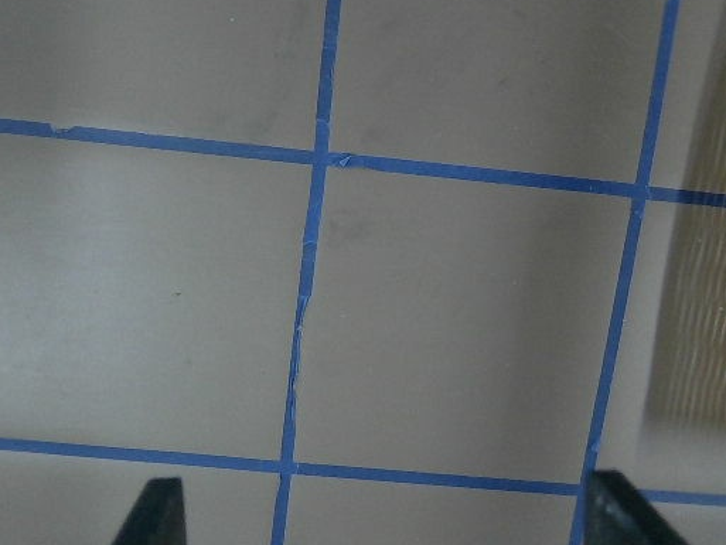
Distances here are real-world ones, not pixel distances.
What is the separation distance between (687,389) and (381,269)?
0.26 meters

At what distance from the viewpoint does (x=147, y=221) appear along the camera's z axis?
0.46 m

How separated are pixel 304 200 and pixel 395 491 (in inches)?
9.43

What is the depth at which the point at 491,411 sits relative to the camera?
20.30 inches

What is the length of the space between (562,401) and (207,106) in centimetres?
34.6

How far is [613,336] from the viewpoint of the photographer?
511 millimetres

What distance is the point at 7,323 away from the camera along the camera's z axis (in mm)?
468

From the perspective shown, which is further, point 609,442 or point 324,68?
point 609,442

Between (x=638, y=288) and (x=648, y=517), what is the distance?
1.345 ft

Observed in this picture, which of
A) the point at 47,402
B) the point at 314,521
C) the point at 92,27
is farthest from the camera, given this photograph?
the point at 314,521

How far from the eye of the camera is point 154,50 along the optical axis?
0.44 metres

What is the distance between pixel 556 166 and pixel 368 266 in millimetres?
154

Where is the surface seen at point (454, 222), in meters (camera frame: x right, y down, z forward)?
(0.067, -0.036, 0.484)

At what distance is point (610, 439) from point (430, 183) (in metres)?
0.25

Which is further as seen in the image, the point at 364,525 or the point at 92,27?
the point at 364,525

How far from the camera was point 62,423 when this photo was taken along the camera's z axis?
48.7 centimetres

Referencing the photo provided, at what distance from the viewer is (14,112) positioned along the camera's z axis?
17.38 inches

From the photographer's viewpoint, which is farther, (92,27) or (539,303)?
(539,303)

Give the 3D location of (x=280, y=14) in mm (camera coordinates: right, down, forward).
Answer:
(-56, -177, 444)

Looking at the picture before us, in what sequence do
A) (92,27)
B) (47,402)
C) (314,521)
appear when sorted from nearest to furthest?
(92,27)
(47,402)
(314,521)

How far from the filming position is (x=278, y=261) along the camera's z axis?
47.8cm

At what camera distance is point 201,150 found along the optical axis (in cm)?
45.8

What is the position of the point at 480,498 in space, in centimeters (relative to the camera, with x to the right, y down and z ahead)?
(9.2, 17.9, 53.0)
